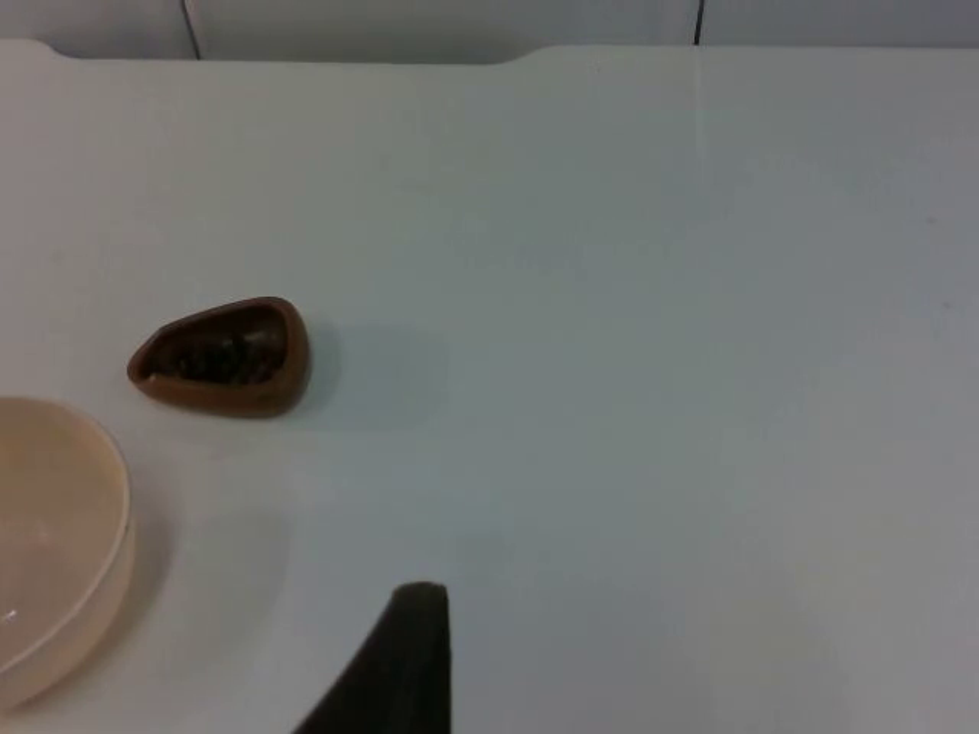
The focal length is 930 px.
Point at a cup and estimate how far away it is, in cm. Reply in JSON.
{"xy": [231, 396], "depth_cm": 48.6}
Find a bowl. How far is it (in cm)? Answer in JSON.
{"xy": [54, 535], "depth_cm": 45.3}
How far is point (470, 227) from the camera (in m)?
0.594
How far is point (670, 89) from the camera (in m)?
0.683
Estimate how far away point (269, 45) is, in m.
0.758
